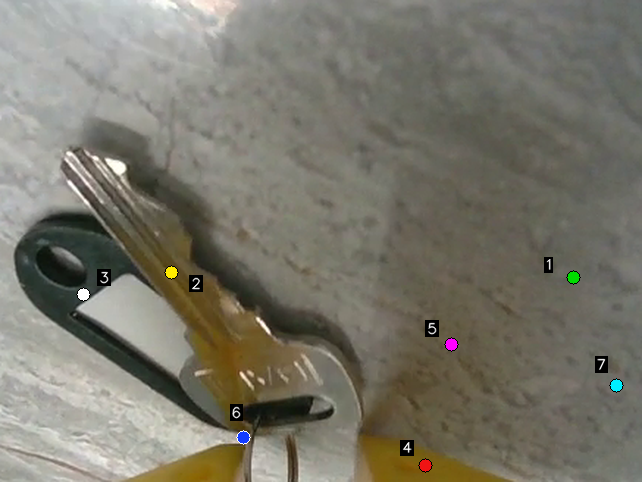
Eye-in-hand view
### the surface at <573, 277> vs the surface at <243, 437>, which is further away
the surface at <243, 437>

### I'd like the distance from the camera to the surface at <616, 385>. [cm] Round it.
7 cm

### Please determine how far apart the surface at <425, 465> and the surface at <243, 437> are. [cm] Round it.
3 cm

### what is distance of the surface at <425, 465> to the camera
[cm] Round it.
8 cm

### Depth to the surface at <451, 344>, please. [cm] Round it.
7 cm

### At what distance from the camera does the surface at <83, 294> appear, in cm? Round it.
8 cm

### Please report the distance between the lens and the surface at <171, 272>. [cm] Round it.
7 cm

